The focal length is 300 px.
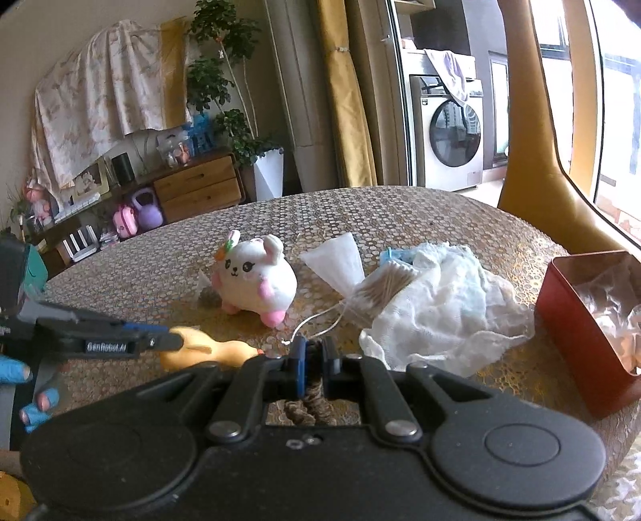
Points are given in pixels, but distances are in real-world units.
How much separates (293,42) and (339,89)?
16.24 inches

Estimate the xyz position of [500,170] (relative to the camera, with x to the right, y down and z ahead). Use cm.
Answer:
(154.1, -85.9, 201.6)

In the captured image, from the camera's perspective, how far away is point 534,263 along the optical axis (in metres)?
0.358

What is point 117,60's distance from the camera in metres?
1.207

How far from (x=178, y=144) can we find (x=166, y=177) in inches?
9.82

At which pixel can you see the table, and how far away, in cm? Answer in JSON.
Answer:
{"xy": [400, 212], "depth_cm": 55.9}

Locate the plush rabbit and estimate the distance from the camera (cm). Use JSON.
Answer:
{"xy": [256, 278], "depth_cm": 32.2}

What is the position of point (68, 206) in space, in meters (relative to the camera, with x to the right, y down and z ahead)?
(-1.710, -0.463, 1.499)

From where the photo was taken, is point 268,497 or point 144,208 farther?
point 144,208

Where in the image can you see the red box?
(580, 320)

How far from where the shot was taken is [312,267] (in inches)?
16.70

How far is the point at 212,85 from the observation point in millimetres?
1457

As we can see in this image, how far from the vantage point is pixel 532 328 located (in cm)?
24.9

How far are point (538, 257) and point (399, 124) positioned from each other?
4.476 ft

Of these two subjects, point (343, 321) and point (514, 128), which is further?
point (514, 128)

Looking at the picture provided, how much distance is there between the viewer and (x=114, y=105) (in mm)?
1357

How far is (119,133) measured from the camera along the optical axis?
1.477 m

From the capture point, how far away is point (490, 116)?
5.718 ft

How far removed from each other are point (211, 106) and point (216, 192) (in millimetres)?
602

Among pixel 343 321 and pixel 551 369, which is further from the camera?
pixel 343 321
